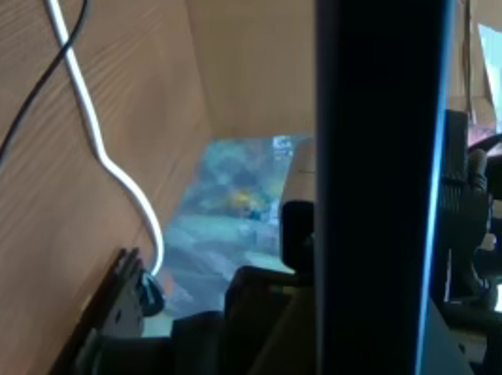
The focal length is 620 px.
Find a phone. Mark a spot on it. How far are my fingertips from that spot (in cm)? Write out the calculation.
Where the fingertips would meet: at (338, 319), depth ≈ 9.5 cm
Phone: at (391, 46), depth ≈ 4.7 cm
Forward = object depth - fingertip depth = 4.7 - 9.5 = -4.8 cm
Right of the fingertips ≈ 0.5 cm
Down from the fingertips ≈ -3.8 cm
Distance = sqrt(forward^2 + right^2 + down^2) = sqrt((-4.8)^2 + 0.5^2 + (-3.8)^2) = 6.1 cm
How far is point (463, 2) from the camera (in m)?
0.948
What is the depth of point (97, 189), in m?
0.614
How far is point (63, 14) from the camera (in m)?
0.568
